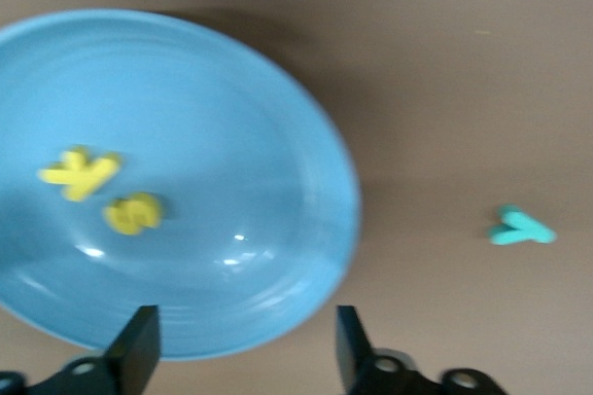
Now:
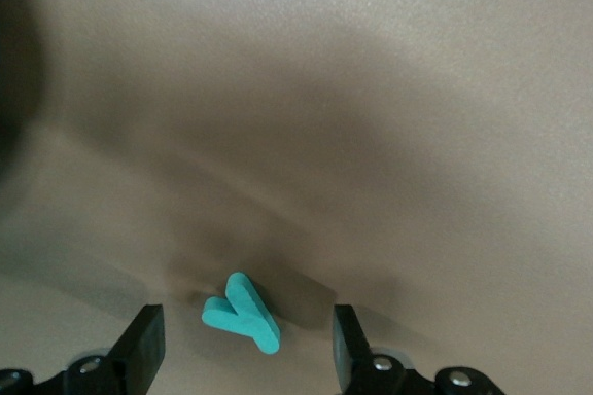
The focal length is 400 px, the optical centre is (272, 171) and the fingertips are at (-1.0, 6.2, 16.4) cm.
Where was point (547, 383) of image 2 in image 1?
out of view
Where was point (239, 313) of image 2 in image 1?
[520, 228]
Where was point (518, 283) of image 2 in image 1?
out of view
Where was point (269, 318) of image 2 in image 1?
[541, 222]
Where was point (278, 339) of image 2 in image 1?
[554, 231]
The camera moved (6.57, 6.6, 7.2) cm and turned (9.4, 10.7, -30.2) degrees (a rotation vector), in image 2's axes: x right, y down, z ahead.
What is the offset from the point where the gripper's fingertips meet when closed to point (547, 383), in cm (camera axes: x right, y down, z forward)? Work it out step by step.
In image 1: out of view, so can't triangulate
Depth ≈ 16.3 cm
Right of the camera = (x − centre x) × depth / focal length = (547 − 272) × 16.3 / 400 = 11.2 cm
Down from the camera = (y − centre y) × depth / focal length = (383 − 171) × 16.3 / 400 = 8.6 cm
Offset = (right, down, depth) − fingertips = (11.2, 8.6, 16.3) − (-1.0, 6.2, 16.4) = (12.2, 2.4, -0.1) cm
Would the fingertips close on that exact spot? no
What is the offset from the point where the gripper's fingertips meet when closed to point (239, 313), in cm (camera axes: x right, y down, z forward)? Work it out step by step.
In image 1: (520, 228)
Lens distortion: small
With the camera's turn undone = (520, 228) rotated by (-9.4, -10.7, 30.2) degrees = (365, 384)
Disparity in x = 365 − 239 = 126 px
Pixels from centre = 365 − 272 = 93 px
Depth = (focal length × move right − pixels from centre × move ahead) / disparity = (400 × 6.57 − 93 × 7.2) / 126 = (2628 − 669.6) / 126 = 1958.4 / 126 = 15.5 cm
Right of the camera = (x − centre x) × depth / focal length = (239 − 272) × 15.5 / 400 = -1.3 cm
Down from the camera = (y − centre y) × depth / focal length = (313 − 171) × 15.5 / 400 = 5.5 cm
Offset = (right, down, depth) − fingertips = (-1.3, 5.5, 15.5) − (-1.0, 6.2, 16.4) = (-0.3, -0.7, -0.9) cm
Would the fingertips close on that exact spot? yes
